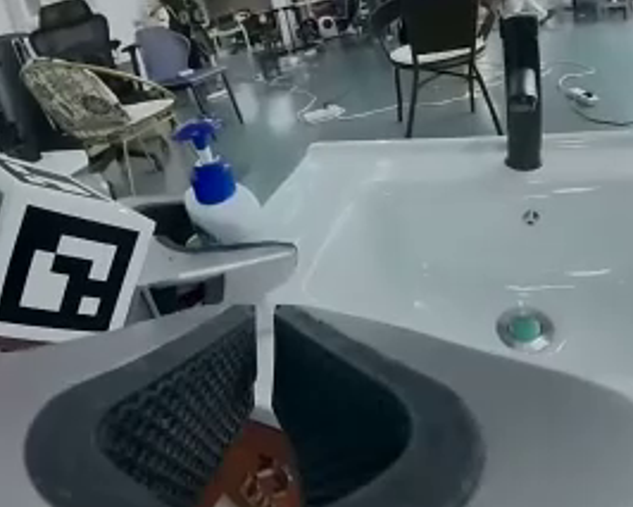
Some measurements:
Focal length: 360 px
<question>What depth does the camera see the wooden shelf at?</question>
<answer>Wooden shelf not visible.</answer>
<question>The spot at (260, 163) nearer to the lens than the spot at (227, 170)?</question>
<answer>Nope.</answer>
